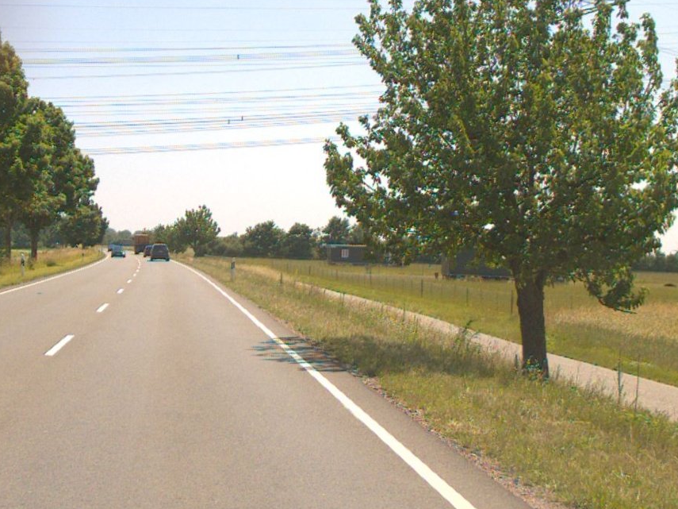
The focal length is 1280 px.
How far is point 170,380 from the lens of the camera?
14508 millimetres

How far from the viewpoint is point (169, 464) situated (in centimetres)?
900

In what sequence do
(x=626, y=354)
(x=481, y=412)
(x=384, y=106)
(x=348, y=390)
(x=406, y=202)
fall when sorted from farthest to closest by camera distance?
(x=626, y=354), (x=384, y=106), (x=406, y=202), (x=348, y=390), (x=481, y=412)

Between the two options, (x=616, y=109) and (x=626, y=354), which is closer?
(x=616, y=109)

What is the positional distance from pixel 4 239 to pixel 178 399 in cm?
6054

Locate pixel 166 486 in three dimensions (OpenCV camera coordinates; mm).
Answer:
(-1104, 1413, 8129)

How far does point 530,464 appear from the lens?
963 centimetres

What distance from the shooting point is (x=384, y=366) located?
54.7ft

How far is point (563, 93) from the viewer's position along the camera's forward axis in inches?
792

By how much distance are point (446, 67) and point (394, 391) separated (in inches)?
295

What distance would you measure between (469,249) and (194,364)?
756 cm

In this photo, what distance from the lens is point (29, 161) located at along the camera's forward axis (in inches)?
2185

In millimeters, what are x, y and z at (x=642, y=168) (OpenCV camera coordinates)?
(4632, -1263, 20312)

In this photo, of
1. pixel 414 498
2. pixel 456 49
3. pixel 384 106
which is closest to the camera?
pixel 414 498

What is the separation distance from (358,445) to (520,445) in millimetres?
1266

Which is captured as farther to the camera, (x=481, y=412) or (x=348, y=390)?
(x=348, y=390)

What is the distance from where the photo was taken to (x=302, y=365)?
16675 millimetres

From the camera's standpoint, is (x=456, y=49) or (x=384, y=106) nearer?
(x=456, y=49)

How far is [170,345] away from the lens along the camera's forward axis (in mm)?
19509

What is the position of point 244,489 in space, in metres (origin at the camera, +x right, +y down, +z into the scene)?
(-0.60, 1.42, 8.14)

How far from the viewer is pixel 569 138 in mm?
22782

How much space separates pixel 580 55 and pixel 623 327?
17568 millimetres

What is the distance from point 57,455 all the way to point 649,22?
40.0 ft
